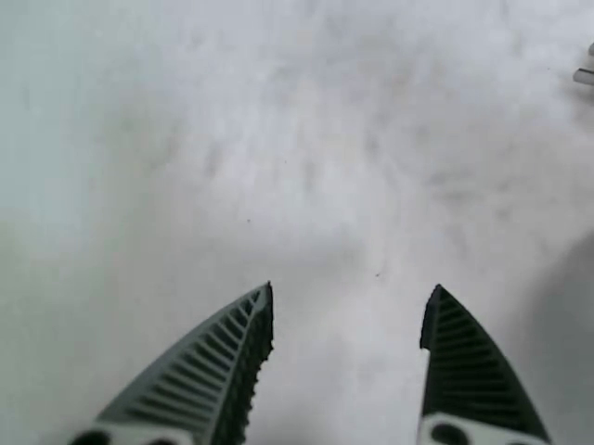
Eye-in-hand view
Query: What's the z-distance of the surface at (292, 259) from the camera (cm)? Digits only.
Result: 15.0
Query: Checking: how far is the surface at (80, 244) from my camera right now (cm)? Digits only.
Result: 16.6
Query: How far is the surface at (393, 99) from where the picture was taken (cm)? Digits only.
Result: 15.0
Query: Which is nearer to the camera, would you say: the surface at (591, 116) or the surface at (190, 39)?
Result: surface at (591, 116)
